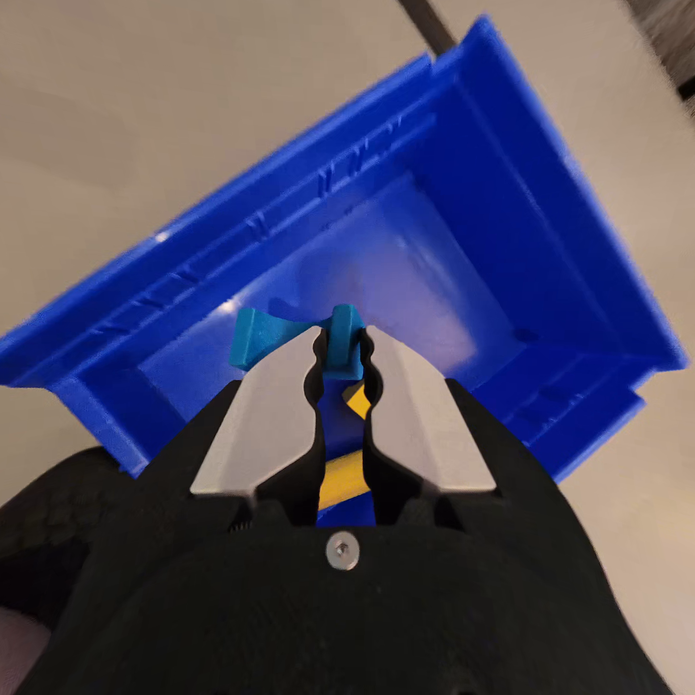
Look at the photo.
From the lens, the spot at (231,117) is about 8.6 inches away.
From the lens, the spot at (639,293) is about 6.3 inches away.
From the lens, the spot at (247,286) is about 8.7 inches away.
